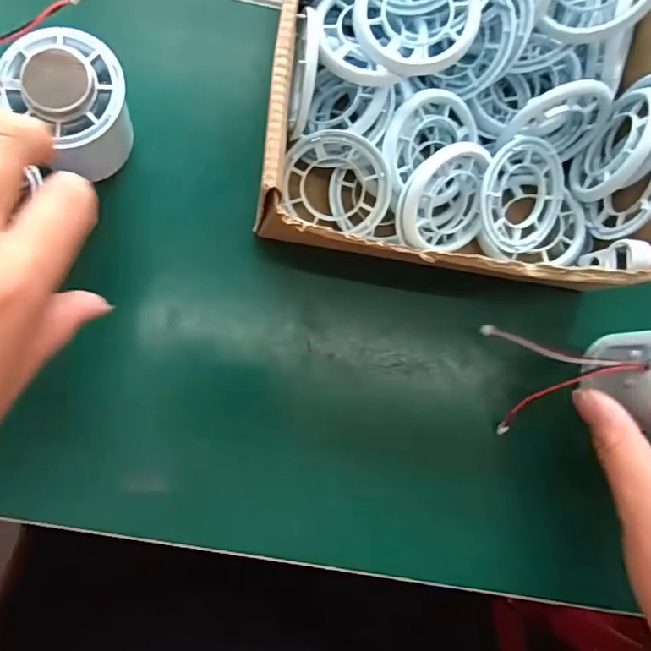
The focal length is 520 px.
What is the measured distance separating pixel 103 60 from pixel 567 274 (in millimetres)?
225

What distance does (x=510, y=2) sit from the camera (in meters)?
0.257

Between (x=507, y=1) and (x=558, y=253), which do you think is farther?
(x=558, y=253)

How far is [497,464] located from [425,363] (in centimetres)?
6.9

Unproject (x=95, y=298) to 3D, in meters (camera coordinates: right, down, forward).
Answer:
(-0.103, -0.012, 0.218)

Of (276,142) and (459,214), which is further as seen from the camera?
(459,214)

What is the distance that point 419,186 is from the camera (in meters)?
0.259

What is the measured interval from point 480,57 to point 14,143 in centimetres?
22.4

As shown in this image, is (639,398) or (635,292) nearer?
(639,398)

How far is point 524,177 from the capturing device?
301 mm

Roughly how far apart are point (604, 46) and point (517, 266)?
12.5 centimetres

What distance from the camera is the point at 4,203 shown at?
14.9 cm

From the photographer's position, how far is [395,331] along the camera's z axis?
0.960ft

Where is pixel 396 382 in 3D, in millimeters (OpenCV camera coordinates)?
(36, 30, 292)

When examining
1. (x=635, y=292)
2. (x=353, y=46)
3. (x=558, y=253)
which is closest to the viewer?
(x=353, y=46)

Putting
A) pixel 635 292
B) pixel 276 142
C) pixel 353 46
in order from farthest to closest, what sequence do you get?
pixel 635 292 > pixel 353 46 > pixel 276 142

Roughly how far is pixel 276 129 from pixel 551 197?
0.162 metres

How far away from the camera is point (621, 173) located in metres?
0.270

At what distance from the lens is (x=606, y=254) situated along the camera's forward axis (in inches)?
11.20

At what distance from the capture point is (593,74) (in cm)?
27.7

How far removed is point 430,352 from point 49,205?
8.24 inches

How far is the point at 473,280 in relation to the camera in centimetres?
33.7

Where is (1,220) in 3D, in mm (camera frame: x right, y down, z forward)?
(-102, -33, 148)
